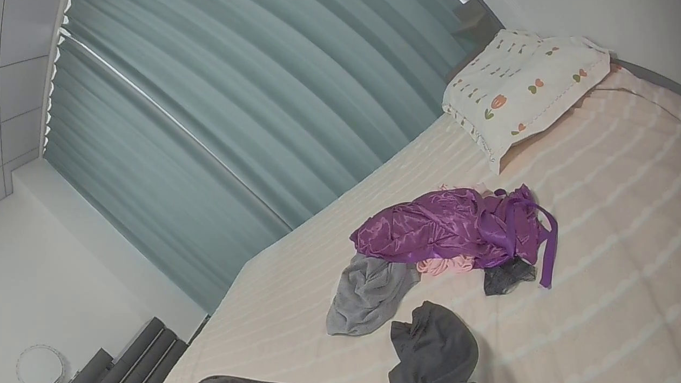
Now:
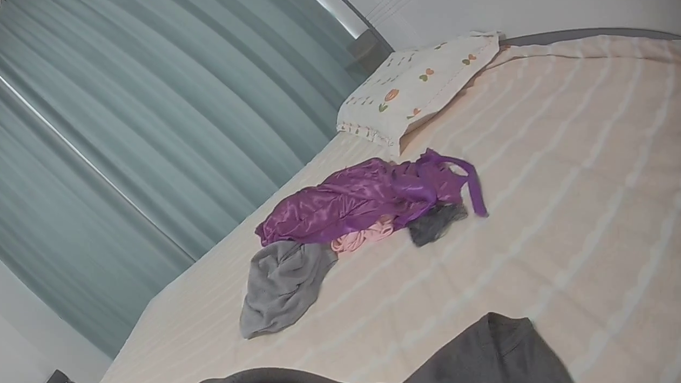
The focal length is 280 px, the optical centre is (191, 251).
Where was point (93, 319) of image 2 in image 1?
[190, 273]
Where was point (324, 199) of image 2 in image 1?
[416, 220]
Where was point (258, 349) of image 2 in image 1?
[337, 348]
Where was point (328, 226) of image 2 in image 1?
[416, 249]
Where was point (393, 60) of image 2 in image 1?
[503, 41]
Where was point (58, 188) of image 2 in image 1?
[157, 154]
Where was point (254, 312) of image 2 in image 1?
[339, 315]
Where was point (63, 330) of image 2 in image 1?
[161, 282]
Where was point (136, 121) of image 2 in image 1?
[232, 90]
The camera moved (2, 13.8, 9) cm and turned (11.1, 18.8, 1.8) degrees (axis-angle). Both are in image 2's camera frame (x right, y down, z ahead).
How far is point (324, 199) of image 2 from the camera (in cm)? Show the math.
In image 1: (416, 220)
Lens distortion: too large to triangulate
Depth by eye ≈ 52.1 cm
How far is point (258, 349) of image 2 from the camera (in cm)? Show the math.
In image 1: (337, 348)
Lens distortion: too large to triangulate
Depth by eye ≈ 50.3 cm
